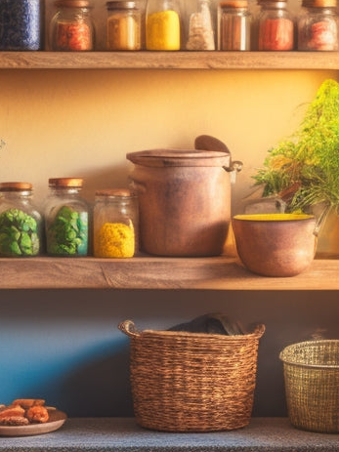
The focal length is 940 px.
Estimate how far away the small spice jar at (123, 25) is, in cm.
263.7
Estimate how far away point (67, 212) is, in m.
2.605
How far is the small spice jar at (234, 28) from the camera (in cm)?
263.9
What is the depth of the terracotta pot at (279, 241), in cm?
246.3
